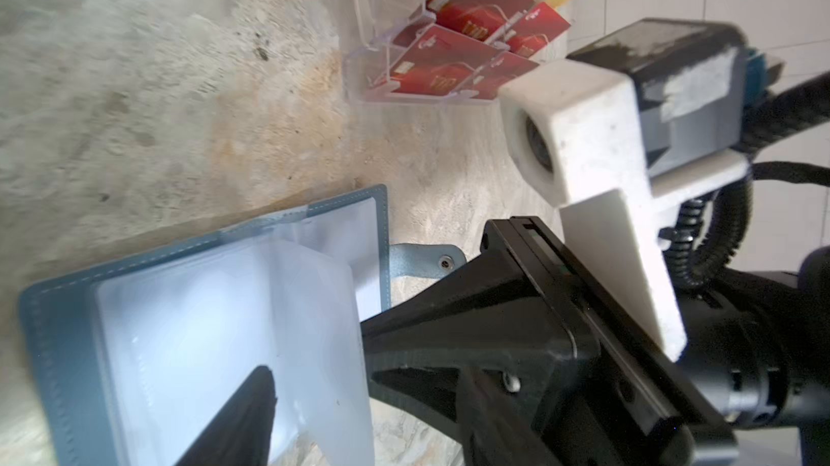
The side of the gripper that the red VIP credit card at (444, 57) is on is the right.
The red VIP credit card at (444, 57) lies ahead of the gripper tips, along the gripper axis, by 14 cm.
